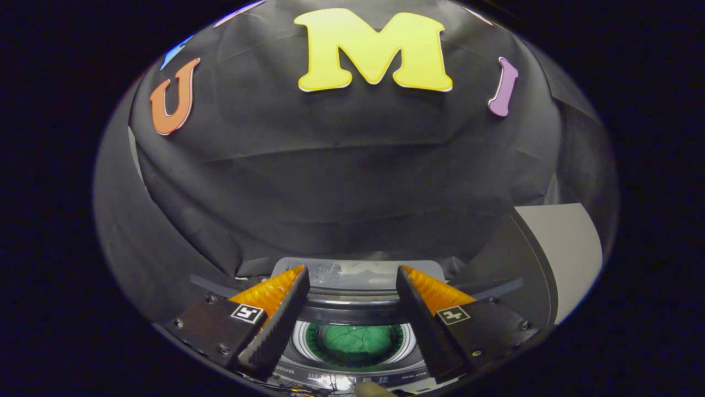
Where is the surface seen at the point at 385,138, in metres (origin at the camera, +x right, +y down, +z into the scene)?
(0.056, -0.144, 0.335)

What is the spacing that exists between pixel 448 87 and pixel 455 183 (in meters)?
0.272

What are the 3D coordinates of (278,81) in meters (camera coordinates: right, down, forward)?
(-0.153, -0.262, 0.238)

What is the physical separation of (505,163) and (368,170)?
404 mm

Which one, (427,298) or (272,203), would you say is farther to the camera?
(272,203)

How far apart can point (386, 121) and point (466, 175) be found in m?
0.258

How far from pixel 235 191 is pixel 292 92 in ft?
1.058

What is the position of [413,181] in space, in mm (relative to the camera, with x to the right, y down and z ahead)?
(132, -52, 401)

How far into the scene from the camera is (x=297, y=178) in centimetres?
38.6

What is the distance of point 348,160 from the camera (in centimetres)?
36.5

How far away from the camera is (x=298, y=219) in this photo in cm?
45.5

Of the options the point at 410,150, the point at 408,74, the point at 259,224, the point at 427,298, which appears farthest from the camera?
the point at 259,224

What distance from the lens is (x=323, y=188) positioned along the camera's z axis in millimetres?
406

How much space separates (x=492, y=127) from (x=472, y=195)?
22.8cm

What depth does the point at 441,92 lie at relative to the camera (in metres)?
0.264

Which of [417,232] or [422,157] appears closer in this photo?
[422,157]

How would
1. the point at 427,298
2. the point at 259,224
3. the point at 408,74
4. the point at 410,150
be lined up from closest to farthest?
the point at 427,298
the point at 408,74
the point at 410,150
the point at 259,224

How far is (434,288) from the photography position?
104 mm

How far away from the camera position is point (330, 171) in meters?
0.378

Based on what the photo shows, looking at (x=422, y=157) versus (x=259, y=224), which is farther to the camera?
(x=259, y=224)

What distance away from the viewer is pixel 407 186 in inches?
16.11

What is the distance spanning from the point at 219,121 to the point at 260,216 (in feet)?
1.041

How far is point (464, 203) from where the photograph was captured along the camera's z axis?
1.446 ft
